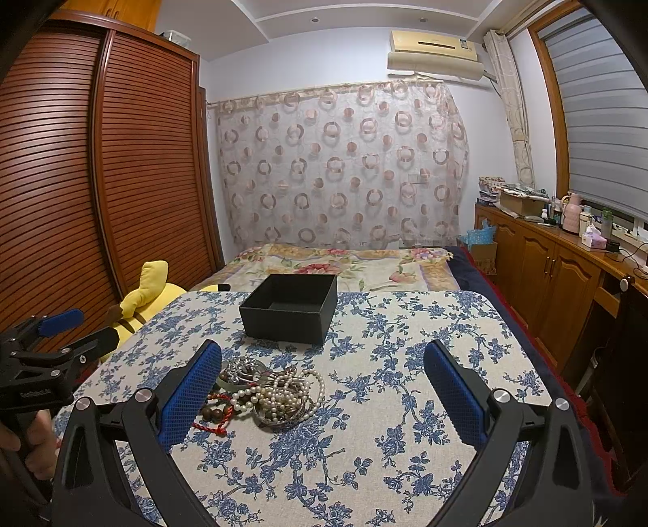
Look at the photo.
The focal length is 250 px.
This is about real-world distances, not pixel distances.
Q1. how far the spot at pixel (236, 155) from the spot at pixel (235, 284)
A1. 5.1 feet

Q2. Measure how far the spot at pixel (319, 401) and the spot at pixel (488, 153) are from each other.
A2. 8.1 feet

Q3. How far apart are the spot at pixel (522, 168) and the spot at pixel (474, 311) in real space, point to point?
A3. 6.4 feet

